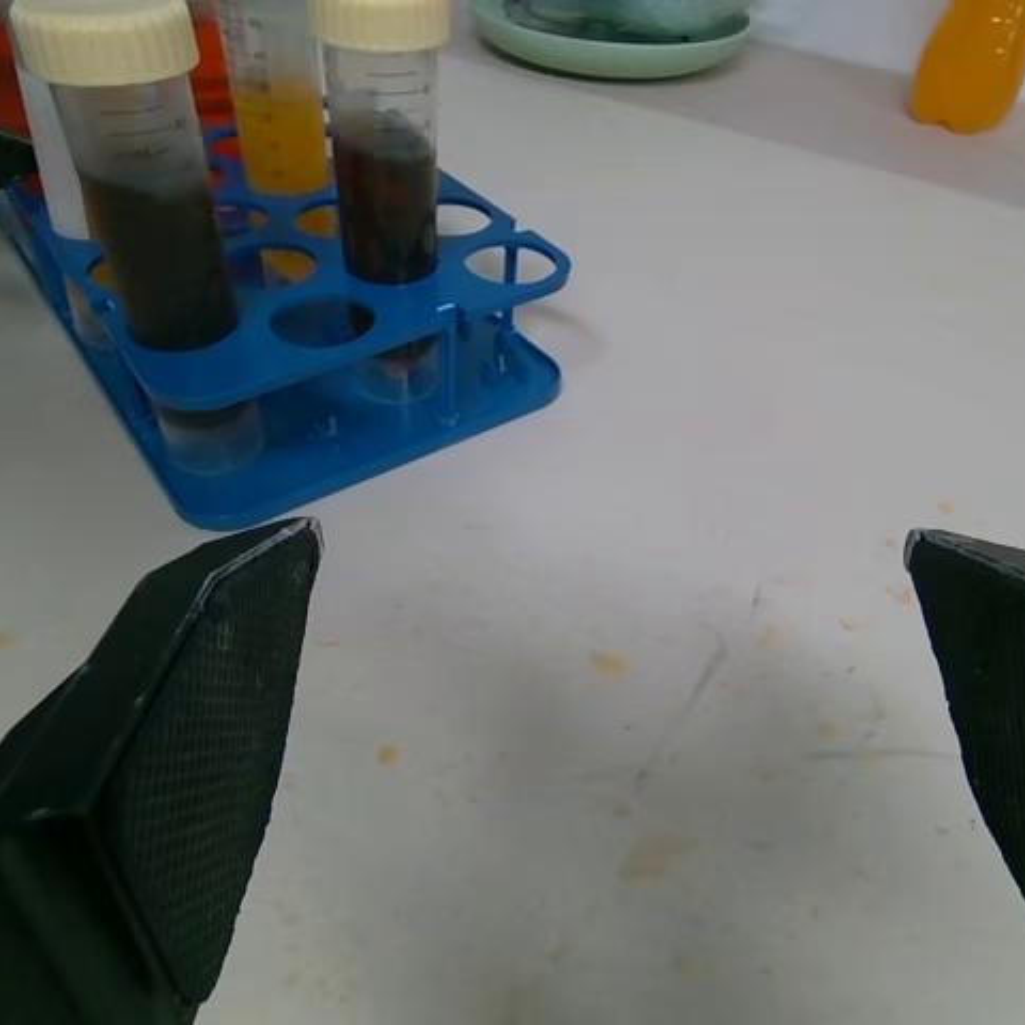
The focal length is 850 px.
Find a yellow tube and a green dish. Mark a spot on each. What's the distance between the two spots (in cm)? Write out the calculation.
Yellow tube: pixel (974, 62), depth: about 49.6 cm
Green dish: pixel (594, 58), depth: about 51.7 cm
Difference across the image: about 22.6 cm
Depth difference = 51.7 - 49.6 = 2.1 cm
Straight-line distance = sqrt(difference across the image^2 + depth difference^2) = sqrt(22.6^2 + 2.1^2) = 22.7 cm
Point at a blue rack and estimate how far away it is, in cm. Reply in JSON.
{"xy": [338, 432], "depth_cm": 25.3}
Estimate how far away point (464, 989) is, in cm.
15.2
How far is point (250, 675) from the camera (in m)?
0.080
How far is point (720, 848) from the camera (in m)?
0.174
